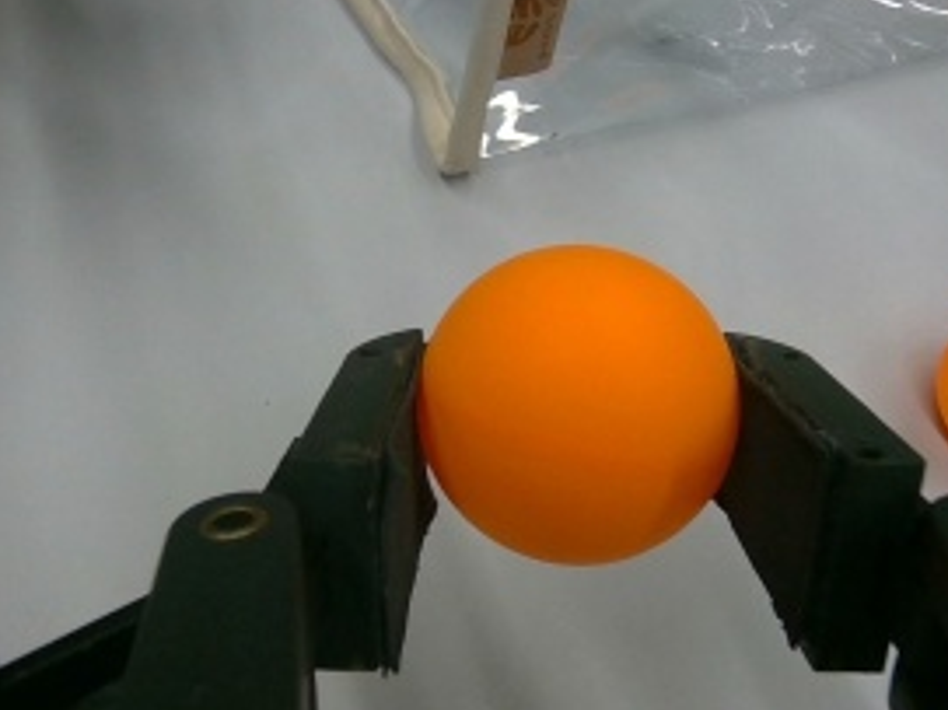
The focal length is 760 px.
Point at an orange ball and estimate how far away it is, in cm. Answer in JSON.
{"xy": [578, 372], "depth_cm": 7.2}
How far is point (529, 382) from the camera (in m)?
0.073
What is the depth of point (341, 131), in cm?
21.1
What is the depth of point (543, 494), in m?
0.074
